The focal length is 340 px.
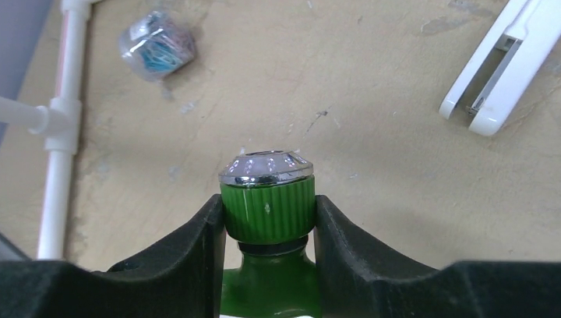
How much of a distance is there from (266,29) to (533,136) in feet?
0.779

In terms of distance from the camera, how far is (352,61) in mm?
290

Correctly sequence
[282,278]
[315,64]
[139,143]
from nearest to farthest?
[282,278] < [315,64] < [139,143]

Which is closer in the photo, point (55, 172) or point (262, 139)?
point (262, 139)

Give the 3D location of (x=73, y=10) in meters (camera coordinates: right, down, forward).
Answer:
(-0.265, -0.190, 0.429)

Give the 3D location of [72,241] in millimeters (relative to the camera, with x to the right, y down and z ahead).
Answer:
(-248, 98, 393)

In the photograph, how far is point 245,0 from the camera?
0.348m

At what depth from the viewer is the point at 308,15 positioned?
31.5 cm

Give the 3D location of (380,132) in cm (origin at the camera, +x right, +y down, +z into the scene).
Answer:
(7.9, -2.1, 27.0)

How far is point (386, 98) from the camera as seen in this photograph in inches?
10.71

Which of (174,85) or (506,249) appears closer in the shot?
(506,249)

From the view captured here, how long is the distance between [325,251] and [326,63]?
224 mm

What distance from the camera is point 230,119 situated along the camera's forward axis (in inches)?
13.00

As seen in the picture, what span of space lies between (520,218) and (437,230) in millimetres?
51

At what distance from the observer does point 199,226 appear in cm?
10.4

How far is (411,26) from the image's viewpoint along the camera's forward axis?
274 mm

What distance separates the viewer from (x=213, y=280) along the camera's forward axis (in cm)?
10.3

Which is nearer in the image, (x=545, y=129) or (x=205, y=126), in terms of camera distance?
(x=545, y=129)

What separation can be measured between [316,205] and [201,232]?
0.166ft

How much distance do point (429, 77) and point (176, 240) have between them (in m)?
0.237

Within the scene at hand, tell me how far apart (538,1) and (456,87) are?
0.070m

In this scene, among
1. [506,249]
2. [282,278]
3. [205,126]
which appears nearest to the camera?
[282,278]

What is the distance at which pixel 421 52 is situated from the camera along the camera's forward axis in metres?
0.268
